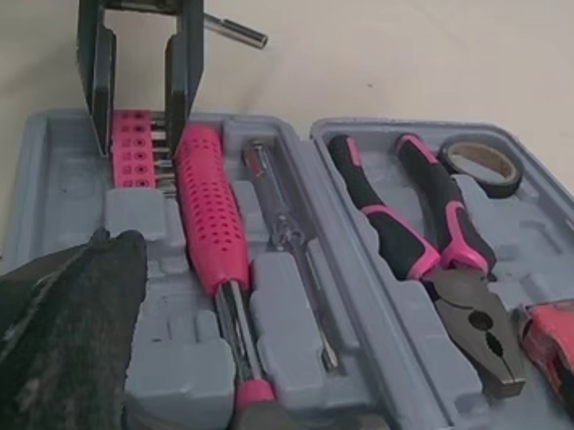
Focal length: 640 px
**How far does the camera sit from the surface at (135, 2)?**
approximately 269mm

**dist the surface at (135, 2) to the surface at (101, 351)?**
approximately 221mm

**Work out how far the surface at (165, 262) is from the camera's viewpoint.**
approximately 229mm

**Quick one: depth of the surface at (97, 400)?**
approximately 78mm

